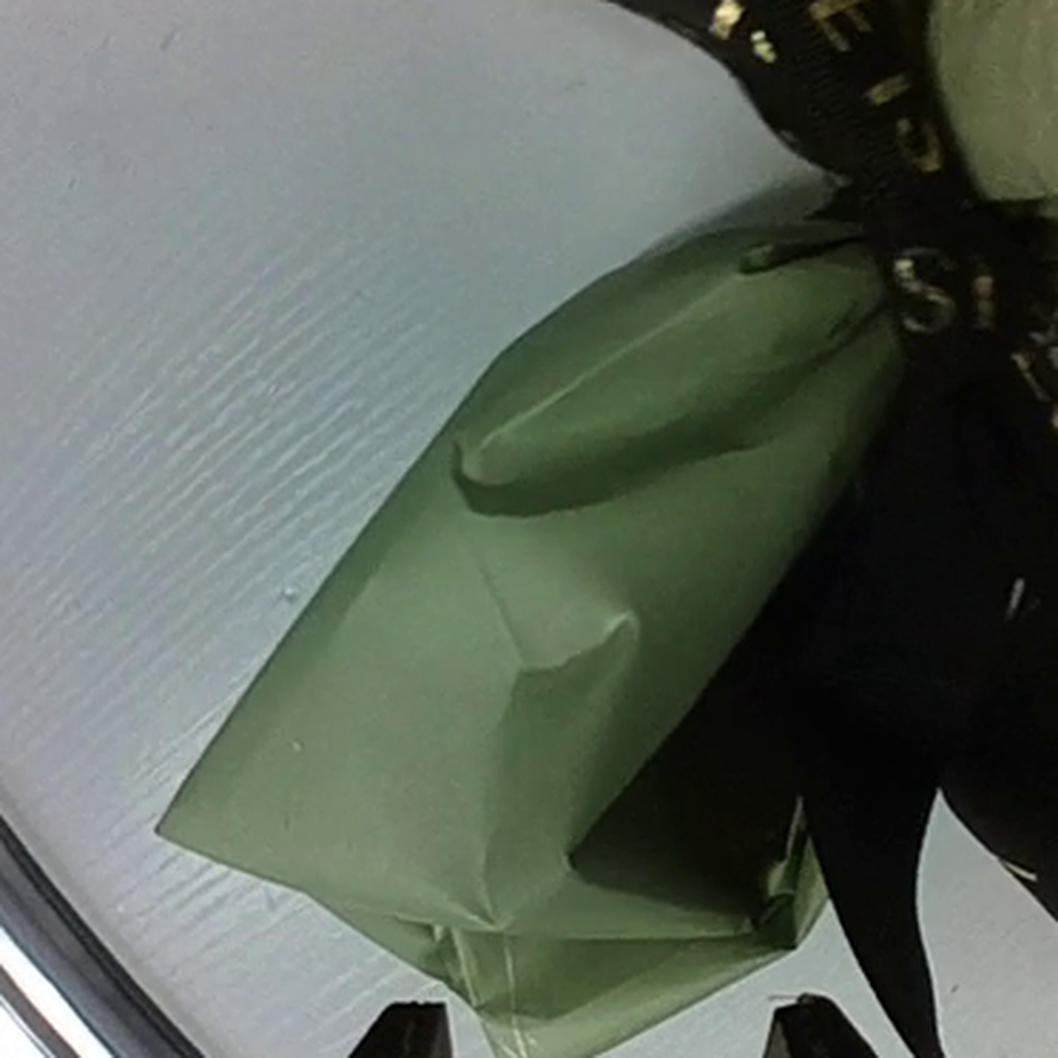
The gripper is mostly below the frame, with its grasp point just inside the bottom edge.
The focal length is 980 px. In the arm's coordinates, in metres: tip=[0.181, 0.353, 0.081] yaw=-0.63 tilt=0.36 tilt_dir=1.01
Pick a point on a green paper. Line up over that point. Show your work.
Green paper: at (476, 757)
Going straight down, the gripper lands at: (628, 923)
Offset right in the picture ~ -0.018 m
Offset up in the picture ~ 0.024 m
Picture right, in the arm's axes = (cos(yaw), sin(yaw)) = (cos(-0.63), sin(-0.63)) = (0.808, -0.589)
Picture up, in the arm's axes = (-sin(yaw), cos(yaw)) = (0.589, 0.808)
Move = offset right * picture right + offset up * picture up = -0.018 * (0.808, -0.589) + 0.024 * (0.589, 0.808) = (0.000, 0.030) m
New position = tip + move = (0.181, 0.353) + (0.000, 0.030) = (0.181, 0.383) m
Length of the move = sqrt(0.000**2 + 0.030**2) = 0.030 m
Lined up before moving (within 0.02 m)? 0.030 >= 0.02, so no
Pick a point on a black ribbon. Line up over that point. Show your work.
Black ribbon: at (925, 649)
Going straight down, the gripper lands at: (628, 923)
Offset right in the picture ~ 0.037 m
Offset up in the picture ~ 0.037 m
Picture right, in the arm's axes = (cos(yaw), sin(yaw)) = (cos(-0.63), sin(-0.63)) = (0.808, -0.589)
Picture up, in the arm's axes = (-sin(yaw), cos(yaw)) = (0.589, 0.808)
Move = offset right * picture right + offset up * picture up = 0.037 * (0.808, -0.589) + 0.037 * (0.589, 0.808) = (0.052, 0.008) m
New position = tip + move = (0.181, 0.353) + (0.052, 0.008) = (0.233, 0.361) m
Length of the move = sqrt(0.052**2 + 0.008**2) = 0.053 m
Lined up before moving (within 0.02 m)? 0.053 >= 0.02, so no
